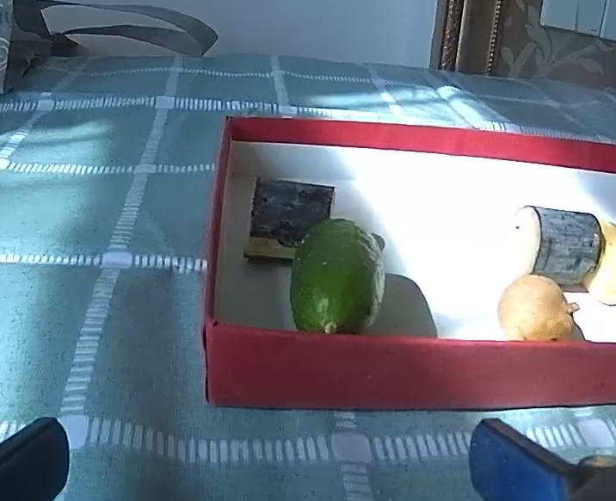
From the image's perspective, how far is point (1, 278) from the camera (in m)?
0.246

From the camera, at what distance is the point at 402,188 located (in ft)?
1.132

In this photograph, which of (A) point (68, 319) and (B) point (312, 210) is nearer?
(A) point (68, 319)

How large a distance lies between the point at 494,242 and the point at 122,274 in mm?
176

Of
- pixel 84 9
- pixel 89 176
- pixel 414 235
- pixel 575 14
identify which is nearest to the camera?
pixel 414 235

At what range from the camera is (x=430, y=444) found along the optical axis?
0.651 feet

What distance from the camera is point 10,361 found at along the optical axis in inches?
8.10

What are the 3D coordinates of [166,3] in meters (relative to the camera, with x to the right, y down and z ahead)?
(-0.157, -0.280, 0.674)

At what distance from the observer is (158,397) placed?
20.2 cm

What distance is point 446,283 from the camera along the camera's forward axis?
274mm

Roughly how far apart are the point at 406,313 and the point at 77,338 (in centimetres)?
12.6

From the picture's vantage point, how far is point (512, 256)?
0.981 ft

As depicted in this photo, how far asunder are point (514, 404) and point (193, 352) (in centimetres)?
11.5

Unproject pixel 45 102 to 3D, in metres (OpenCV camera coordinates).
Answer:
(-0.192, -0.110, 0.436)

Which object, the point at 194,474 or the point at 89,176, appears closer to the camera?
the point at 194,474

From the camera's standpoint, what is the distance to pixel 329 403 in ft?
0.665

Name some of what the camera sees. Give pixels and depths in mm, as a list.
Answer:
- red tray [532,381]: 202 mm
- fat green cucumber [338,288]: 195 mm

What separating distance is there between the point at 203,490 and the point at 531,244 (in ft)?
0.558
